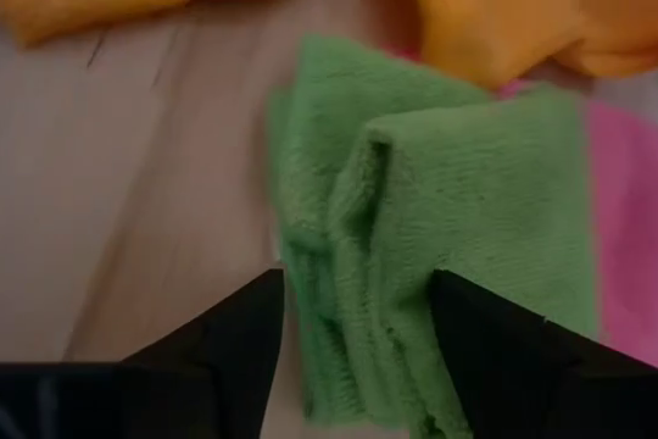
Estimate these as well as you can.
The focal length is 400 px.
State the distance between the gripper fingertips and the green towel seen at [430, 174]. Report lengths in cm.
3.6
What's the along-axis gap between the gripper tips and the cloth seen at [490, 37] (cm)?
7.3
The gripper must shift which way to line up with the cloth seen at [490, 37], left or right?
right
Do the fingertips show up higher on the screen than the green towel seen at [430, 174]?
no
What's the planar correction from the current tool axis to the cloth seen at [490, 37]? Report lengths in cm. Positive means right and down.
[5.3, -7.1]
